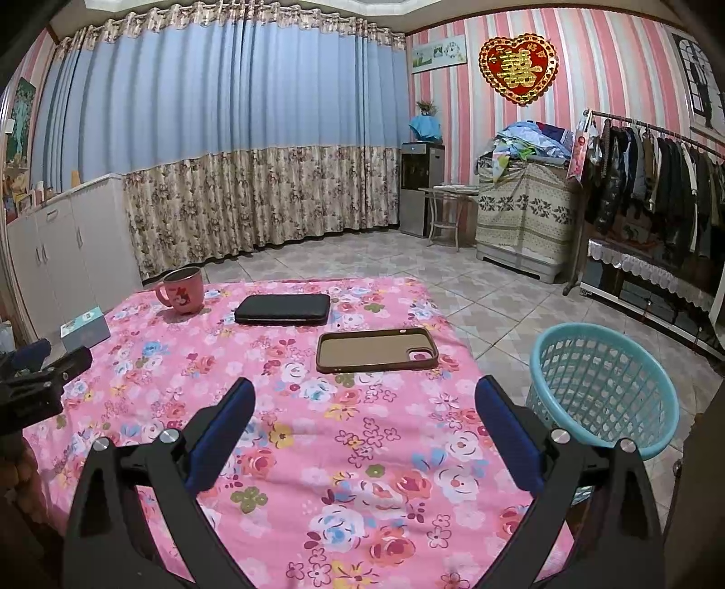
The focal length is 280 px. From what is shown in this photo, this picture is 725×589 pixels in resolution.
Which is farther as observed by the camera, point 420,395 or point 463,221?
point 463,221

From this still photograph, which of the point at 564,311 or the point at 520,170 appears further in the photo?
the point at 520,170

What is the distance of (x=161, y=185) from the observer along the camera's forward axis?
5.562 ft

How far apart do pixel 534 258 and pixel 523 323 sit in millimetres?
790

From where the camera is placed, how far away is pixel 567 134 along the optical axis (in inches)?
57.56

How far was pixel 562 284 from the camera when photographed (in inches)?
68.85

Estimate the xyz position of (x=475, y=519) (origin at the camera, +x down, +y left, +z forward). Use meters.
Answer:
(0.169, -0.085, 0.149)

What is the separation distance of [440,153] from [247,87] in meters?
2.036

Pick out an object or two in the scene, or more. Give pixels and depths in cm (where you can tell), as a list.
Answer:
- light blue box [85, 334]
- clothes rack [657, 181]
- covered chest [526, 213]: 173.4 cm
- pink flowered cloth [317, 453]: 21.0 cm
- brown phone case [377, 350]: 35.5 cm
- black case [283, 309]: 43.3 cm

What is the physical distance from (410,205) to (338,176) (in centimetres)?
82.7

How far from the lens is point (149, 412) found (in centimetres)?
22.8

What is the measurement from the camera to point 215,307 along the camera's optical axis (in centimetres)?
46.4

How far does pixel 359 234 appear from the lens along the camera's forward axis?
9.898ft

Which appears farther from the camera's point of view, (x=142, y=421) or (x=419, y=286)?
(x=419, y=286)

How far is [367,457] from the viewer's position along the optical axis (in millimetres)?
208

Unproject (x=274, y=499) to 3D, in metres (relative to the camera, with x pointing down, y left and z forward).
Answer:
(0.158, 0.070, 0.168)

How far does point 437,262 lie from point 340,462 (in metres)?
2.078

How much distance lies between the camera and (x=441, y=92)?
2.360m
